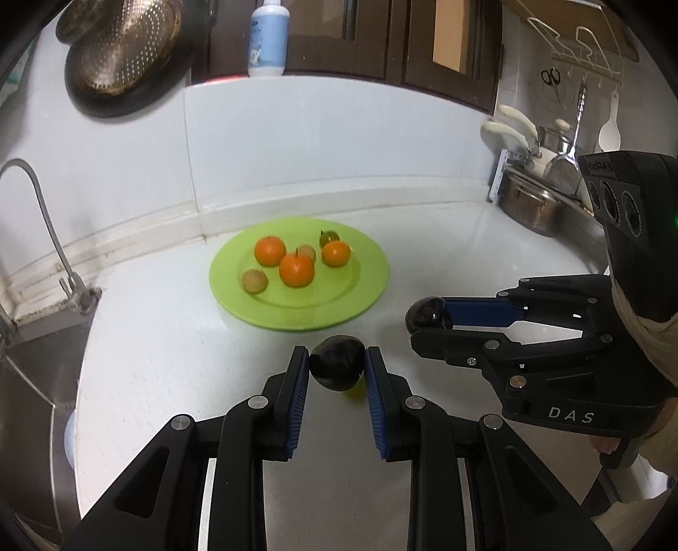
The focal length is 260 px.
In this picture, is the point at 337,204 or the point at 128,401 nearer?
the point at 128,401

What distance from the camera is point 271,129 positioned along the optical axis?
13.28 inches

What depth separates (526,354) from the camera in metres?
0.089

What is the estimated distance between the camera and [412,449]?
0.065 m

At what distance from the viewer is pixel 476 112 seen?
44.6 centimetres

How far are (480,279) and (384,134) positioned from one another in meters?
0.307

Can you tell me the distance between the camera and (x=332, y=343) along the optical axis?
0.119m

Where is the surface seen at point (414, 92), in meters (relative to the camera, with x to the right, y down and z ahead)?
(0.148, -0.368, 0.373)

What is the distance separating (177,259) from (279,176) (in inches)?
8.27

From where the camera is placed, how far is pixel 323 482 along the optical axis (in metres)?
0.148

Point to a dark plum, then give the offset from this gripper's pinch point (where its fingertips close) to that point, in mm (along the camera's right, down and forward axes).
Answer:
(336,368), offset (0, 1, -19)

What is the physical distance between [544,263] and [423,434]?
20.92 inches

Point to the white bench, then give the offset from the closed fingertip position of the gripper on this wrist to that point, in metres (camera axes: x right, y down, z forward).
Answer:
[169, 338], offset (-0.177, 0.019, 0.102)

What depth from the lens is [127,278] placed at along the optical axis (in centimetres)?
30.0

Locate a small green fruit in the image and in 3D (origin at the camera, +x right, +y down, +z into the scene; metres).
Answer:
[329, 237], at (-0.009, -0.068, 0.346)

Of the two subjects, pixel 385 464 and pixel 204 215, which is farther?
pixel 204 215

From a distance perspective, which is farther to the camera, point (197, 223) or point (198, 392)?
point (197, 223)

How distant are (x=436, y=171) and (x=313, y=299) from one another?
441 mm

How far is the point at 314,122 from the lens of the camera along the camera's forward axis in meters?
0.355

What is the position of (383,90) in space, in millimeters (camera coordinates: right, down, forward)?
(83, -346, 353)

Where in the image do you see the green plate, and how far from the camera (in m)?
[365, 292], 0.282 m
